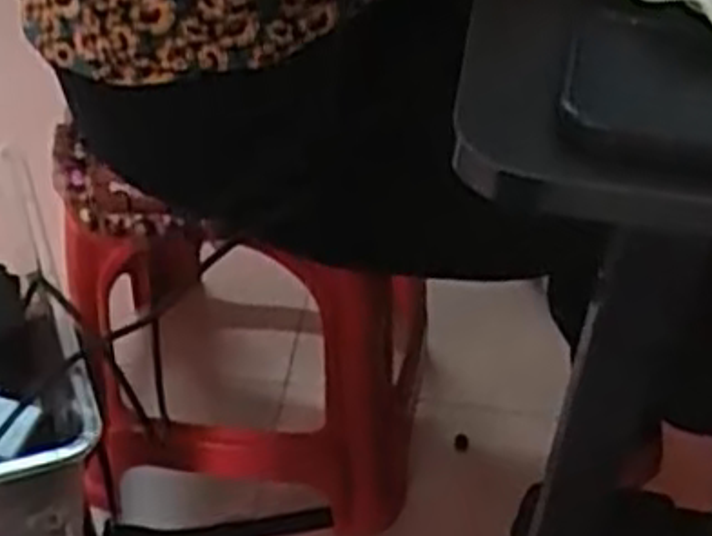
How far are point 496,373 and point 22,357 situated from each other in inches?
29.26

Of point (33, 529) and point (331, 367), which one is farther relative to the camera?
point (331, 367)

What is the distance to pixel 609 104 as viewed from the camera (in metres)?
0.429

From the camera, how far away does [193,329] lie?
1374 mm

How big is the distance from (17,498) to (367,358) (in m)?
0.368

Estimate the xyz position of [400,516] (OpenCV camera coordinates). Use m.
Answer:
(0.046, 0.255, 1.122)

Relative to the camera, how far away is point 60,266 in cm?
95.6

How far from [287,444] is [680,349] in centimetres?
64.6

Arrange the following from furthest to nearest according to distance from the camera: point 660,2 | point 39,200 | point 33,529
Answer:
point 39,200, point 33,529, point 660,2

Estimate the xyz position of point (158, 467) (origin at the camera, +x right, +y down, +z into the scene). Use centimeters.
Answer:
(-19.0, 19.4, 107.3)

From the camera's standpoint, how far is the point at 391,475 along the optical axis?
1.122 m

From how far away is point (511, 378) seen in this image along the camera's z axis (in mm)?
1445

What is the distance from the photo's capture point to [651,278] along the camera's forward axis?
44.1cm

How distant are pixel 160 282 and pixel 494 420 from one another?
422mm

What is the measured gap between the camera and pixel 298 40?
0.731 metres

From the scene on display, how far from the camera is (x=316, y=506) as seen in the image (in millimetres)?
1126

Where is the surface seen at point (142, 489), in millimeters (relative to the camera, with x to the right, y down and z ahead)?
(-209, 219, 1093)

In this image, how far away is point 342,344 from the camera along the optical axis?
98.3 centimetres

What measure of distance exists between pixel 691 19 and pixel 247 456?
742mm

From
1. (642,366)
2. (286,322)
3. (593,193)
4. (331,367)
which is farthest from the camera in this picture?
(286,322)

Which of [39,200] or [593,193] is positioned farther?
[39,200]

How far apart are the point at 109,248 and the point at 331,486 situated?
1.141 ft

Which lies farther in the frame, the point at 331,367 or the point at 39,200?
the point at 331,367
